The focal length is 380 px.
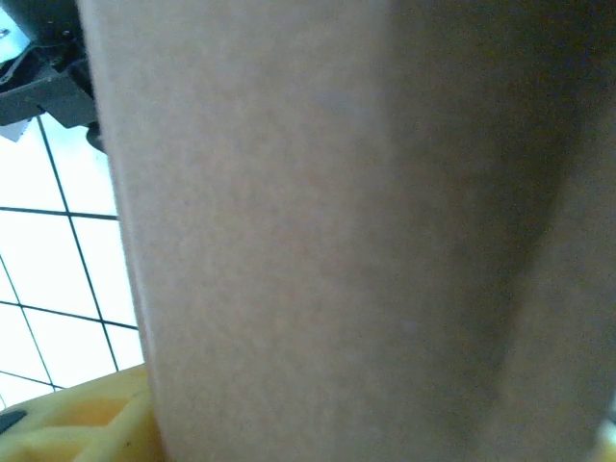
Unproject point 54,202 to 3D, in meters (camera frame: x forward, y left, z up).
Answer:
(0.290, 0.194, 0.024)

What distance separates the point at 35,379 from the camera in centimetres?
40.6

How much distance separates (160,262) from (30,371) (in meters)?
0.47

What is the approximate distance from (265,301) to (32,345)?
439 millimetres

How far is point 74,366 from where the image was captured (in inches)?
14.61

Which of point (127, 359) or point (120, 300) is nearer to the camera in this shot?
point (120, 300)

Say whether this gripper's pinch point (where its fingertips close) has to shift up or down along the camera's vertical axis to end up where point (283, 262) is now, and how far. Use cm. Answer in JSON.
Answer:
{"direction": "up", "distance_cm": 3.1}

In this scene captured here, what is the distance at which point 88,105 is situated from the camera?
0.13 meters

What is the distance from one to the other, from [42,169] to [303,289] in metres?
0.31

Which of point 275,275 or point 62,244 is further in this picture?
point 62,244

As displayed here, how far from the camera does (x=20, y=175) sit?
0.951ft

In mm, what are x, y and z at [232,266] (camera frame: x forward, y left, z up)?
(50, 10, -4)

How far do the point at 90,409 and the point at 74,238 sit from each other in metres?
0.27

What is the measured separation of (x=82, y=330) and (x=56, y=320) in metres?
0.03

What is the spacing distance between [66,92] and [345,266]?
0.13 metres

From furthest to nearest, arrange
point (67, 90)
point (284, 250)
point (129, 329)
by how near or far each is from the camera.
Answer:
point (129, 329)
point (67, 90)
point (284, 250)

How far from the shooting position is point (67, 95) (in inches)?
5.13

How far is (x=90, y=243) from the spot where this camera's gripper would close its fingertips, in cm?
26.4

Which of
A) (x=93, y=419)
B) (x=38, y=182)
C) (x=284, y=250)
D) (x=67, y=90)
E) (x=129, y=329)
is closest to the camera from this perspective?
(x=284, y=250)

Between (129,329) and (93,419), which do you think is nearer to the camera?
(93,419)

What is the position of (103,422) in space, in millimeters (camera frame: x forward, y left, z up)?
(71, 38, -36)

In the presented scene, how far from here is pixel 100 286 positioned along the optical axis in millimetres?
311

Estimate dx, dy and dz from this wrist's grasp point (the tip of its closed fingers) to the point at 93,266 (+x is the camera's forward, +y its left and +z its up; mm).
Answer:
(210, 172, 8)

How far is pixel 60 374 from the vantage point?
0.39 meters

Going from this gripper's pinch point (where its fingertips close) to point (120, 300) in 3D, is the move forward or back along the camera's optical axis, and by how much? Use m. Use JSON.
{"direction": "forward", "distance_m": 0.217}

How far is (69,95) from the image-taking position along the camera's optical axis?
0.427ft

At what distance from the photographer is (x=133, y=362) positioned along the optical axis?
0.34m
